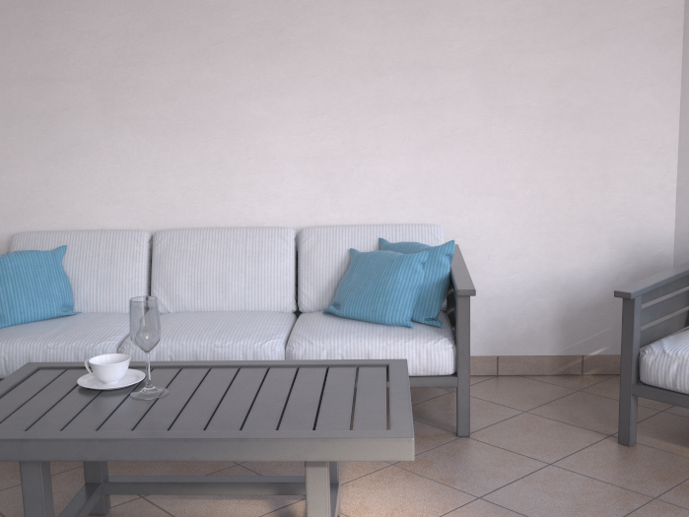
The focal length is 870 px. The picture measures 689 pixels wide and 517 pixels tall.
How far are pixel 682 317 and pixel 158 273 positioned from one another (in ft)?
7.35

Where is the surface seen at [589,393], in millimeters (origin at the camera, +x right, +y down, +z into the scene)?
(1097, 605, 3926)

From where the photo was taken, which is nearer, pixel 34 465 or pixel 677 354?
pixel 34 465

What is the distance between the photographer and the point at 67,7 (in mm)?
4025

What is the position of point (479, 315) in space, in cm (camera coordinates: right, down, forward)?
(64, 27, 417)

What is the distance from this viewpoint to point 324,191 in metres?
4.11

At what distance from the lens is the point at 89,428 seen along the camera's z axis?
226cm

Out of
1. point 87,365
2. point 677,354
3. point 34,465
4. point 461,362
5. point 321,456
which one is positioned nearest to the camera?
point 321,456

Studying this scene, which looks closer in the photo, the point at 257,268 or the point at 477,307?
the point at 257,268

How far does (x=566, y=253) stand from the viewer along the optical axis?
411 cm

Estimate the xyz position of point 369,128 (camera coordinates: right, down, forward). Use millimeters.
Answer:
(113, -600, 4052)

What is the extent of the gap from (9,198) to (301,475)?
6.92ft

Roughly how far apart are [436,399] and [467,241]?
760 mm

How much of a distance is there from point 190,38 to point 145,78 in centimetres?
28

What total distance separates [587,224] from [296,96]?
1.47m

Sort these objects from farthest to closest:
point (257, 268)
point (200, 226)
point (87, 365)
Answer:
point (200, 226) → point (257, 268) → point (87, 365)

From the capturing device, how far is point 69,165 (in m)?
4.14

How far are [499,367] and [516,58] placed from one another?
1.45 metres

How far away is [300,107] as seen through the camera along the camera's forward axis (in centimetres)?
405

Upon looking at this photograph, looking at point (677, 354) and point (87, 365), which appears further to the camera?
point (677, 354)

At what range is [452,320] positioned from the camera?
13.1 feet

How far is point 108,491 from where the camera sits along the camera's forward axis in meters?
2.79

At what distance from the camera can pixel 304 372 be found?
8.91ft
